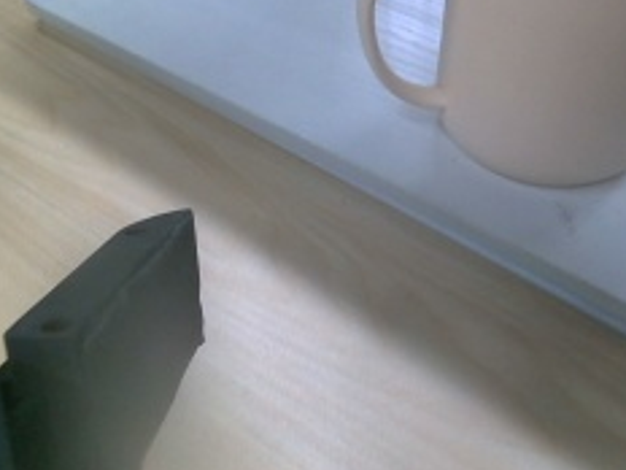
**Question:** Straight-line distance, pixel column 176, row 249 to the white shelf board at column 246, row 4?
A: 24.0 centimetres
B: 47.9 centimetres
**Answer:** A

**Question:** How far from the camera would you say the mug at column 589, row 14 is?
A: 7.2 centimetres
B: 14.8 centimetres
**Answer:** B

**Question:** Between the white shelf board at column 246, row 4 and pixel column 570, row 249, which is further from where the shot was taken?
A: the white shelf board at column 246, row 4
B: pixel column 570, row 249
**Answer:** A

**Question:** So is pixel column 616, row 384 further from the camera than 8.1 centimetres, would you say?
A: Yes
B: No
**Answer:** A

